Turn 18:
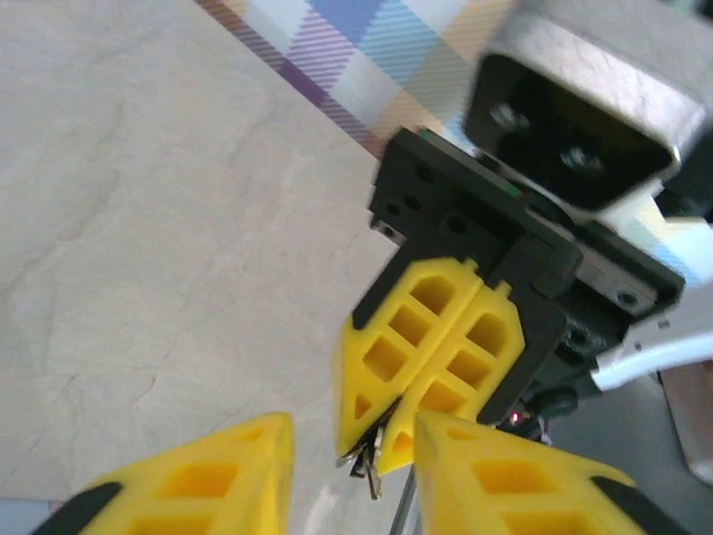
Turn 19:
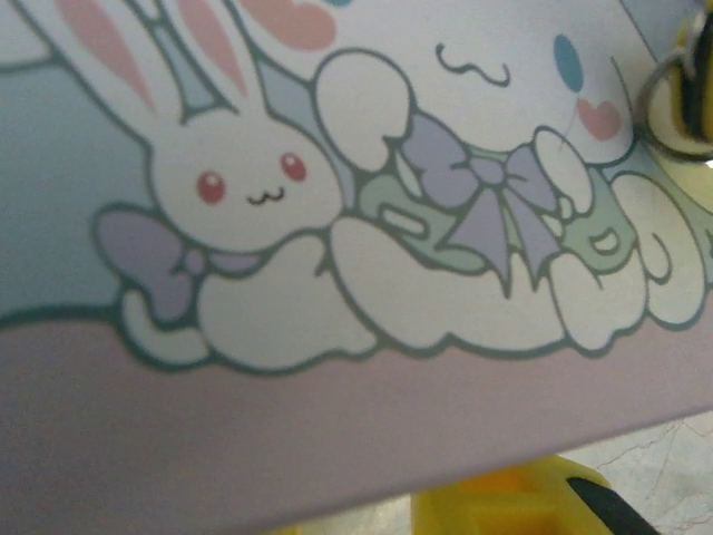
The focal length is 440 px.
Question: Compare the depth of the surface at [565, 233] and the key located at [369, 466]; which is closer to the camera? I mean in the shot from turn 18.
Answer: the key located at [369, 466]

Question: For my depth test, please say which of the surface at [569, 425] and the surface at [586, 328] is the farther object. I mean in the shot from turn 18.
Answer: the surface at [569, 425]

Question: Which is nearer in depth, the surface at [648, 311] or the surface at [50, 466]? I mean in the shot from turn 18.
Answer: the surface at [648, 311]

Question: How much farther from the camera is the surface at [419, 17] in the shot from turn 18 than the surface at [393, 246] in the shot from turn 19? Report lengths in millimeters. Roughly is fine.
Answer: 552 mm

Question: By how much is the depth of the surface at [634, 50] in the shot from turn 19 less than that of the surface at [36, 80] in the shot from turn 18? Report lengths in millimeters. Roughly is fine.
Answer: 354 mm

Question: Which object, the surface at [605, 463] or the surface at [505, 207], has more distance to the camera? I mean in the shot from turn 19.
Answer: the surface at [605, 463]

